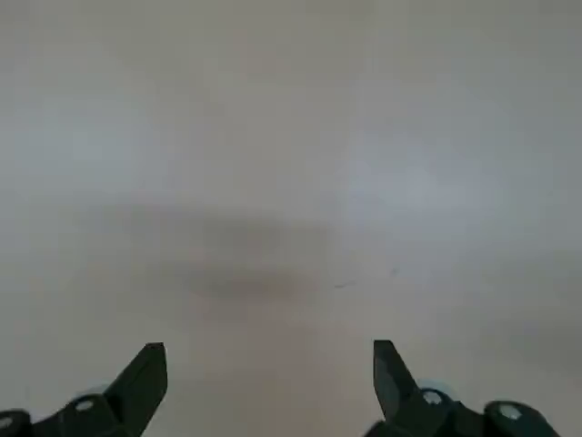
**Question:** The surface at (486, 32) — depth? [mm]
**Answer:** 404 millimetres

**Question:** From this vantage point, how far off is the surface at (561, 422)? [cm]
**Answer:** 41.1 centimetres

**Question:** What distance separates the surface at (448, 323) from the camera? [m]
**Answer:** 0.420 metres

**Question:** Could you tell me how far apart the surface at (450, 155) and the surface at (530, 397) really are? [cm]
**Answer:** 30.2 centimetres

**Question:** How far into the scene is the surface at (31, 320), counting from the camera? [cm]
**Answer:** 47.0 centimetres

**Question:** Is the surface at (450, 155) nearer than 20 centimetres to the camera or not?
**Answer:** no

